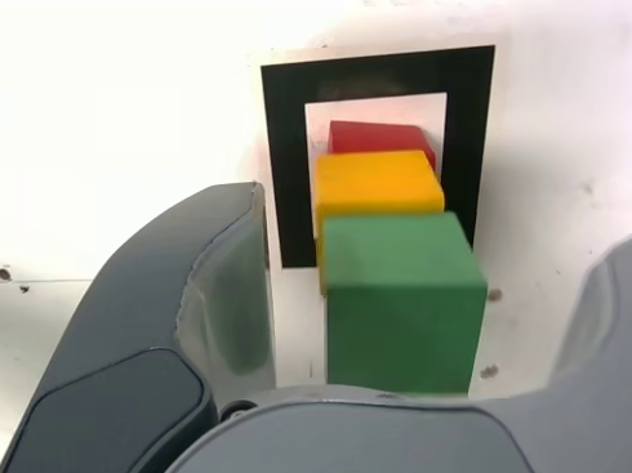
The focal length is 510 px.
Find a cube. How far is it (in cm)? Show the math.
Pixel: (348, 137)
Opposite edges: (330, 132), (429, 148)
Span in the image = √((429 - 330)² + (148 - 132)²) = 100 px
True span ≈ 4.3 cm
Depth = focal length · true span / span in the image = 510 · 4.3 / 100 = 21.9 cm
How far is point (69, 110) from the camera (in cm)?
23.9
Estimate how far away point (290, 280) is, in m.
0.28
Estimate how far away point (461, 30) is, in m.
0.20
